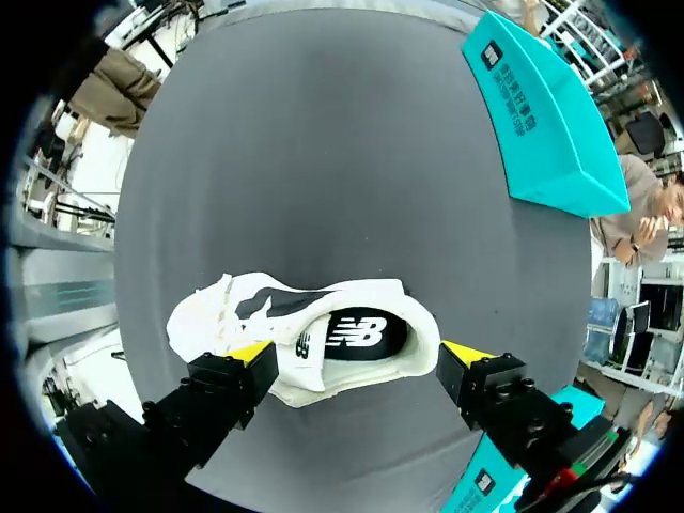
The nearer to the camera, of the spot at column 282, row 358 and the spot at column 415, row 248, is the spot at column 282, row 358.
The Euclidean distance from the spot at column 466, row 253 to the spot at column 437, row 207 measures 7 cm.
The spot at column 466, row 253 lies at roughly 27 cm from the camera.
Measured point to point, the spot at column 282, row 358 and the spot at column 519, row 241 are 35 cm apart.
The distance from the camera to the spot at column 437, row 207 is 26 cm.
